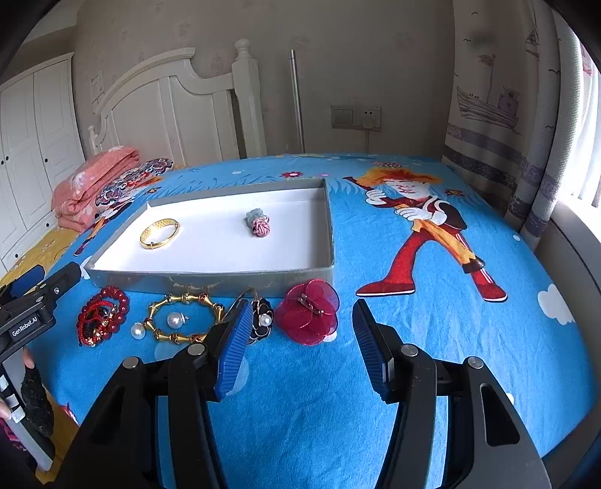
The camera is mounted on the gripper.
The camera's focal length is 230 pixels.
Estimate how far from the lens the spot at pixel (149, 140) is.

Depth: 965 millimetres.

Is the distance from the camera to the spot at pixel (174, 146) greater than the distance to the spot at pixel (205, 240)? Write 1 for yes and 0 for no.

1

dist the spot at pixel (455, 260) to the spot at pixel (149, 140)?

The distance is about 1389 millimetres.

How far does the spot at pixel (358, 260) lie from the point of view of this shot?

Around 218 millimetres.

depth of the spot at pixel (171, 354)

Maybe 147 millimetres.

